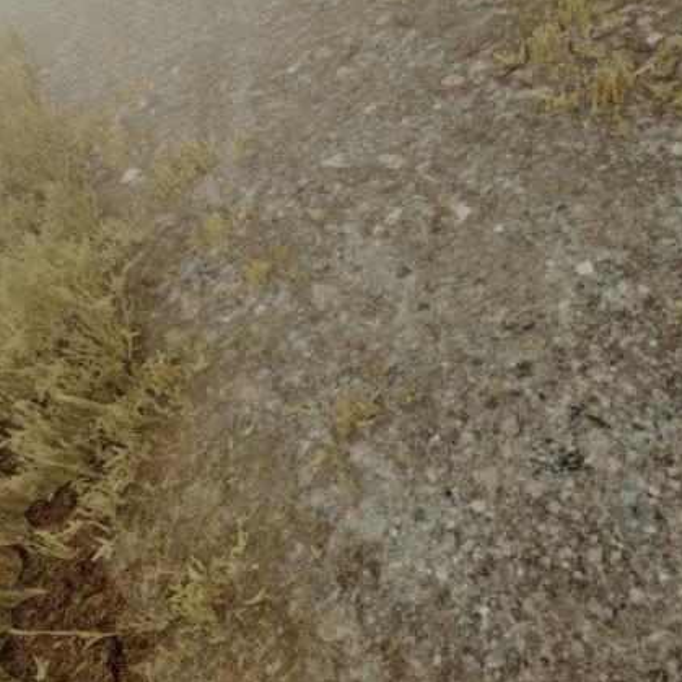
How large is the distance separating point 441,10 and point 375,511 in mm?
3700

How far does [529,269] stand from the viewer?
7.73 feet

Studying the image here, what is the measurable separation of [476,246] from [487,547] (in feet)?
4.75

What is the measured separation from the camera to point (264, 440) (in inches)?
94.4

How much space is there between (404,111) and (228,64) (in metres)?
2.11

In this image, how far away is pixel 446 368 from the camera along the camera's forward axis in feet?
7.33

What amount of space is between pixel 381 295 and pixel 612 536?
58.9 inches

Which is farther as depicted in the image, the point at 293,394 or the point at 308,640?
the point at 293,394

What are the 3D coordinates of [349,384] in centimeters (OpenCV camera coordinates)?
(5, 21, 239)

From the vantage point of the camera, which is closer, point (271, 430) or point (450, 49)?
point (271, 430)

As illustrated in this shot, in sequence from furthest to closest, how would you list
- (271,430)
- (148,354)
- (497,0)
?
(497,0)
(148,354)
(271,430)

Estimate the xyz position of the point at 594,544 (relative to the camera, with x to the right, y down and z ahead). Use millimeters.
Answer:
(854, 684, 1631)

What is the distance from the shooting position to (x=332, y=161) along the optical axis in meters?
3.40

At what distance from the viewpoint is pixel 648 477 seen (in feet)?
5.51

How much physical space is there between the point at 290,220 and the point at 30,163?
7.69ft

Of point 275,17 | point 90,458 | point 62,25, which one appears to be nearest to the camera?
point 90,458

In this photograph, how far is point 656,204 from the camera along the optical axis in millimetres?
2288

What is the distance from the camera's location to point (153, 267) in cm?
349

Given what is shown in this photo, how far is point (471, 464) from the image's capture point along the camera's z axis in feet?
6.40

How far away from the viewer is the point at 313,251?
2997mm

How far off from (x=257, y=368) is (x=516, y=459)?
1.35 metres

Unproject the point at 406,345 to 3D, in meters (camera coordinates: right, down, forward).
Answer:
(0.31, 0.03, 2.39)
